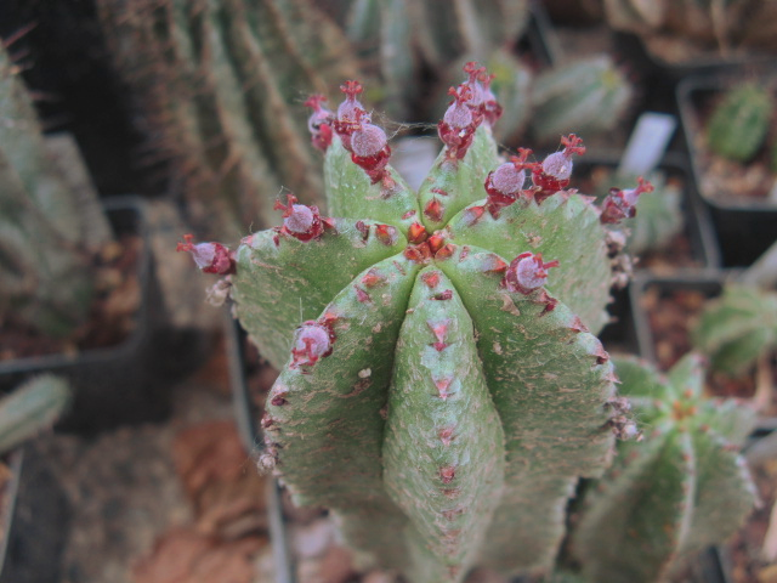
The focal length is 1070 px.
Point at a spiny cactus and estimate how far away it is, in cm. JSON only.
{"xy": [741, 122], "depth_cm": 41.0}
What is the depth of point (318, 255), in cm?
22.4
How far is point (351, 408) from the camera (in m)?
0.230
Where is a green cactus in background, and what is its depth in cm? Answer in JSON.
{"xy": [578, 98], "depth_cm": 39.3}
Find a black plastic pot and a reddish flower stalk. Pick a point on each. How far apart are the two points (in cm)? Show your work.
Black plastic pot: at (681, 67), depth ≈ 44.2 cm
Reddish flower stalk: at (556, 168), depth ≈ 21.9 cm
Difference in the image plane ≈ 11.0 cm
Depth difference = 44.2 - 21.9 = 22.3 cm
Distance = √(difference in the image plane² + depth difference²) = √(11.0² + 22.3²) = 24.9 cm
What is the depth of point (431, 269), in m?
0.219
